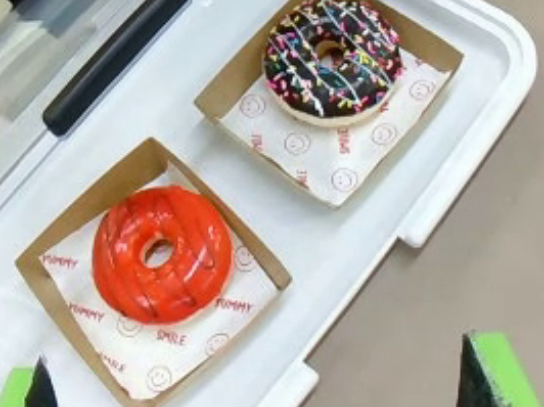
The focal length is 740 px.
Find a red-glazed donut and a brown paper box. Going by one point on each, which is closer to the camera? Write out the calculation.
Red-glazed donut: pixel (152, 293), depth ~ 44.6 cm
Brown paper box: pixel (420, 41), depth ~ 50.3 cm
Depths: 44.6 < 50.3
Closer: red-glazed donut
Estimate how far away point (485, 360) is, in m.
0.125
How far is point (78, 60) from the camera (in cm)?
34.9
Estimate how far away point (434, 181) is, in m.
0.463
